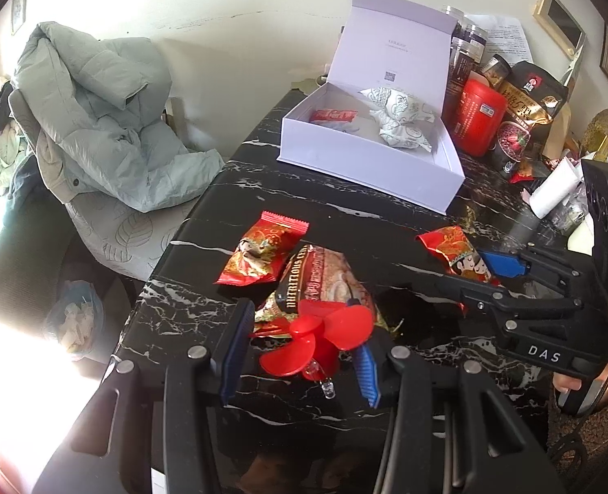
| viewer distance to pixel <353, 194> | 28.0 cm |
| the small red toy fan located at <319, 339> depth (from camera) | 9.7 cm |
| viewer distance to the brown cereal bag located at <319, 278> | 14.7 cm |
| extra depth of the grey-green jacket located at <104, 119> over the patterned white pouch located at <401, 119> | 11.1 cm |
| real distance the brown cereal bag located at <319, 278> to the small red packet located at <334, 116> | 29.1 cm |
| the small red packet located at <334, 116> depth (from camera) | 34.0 cm |
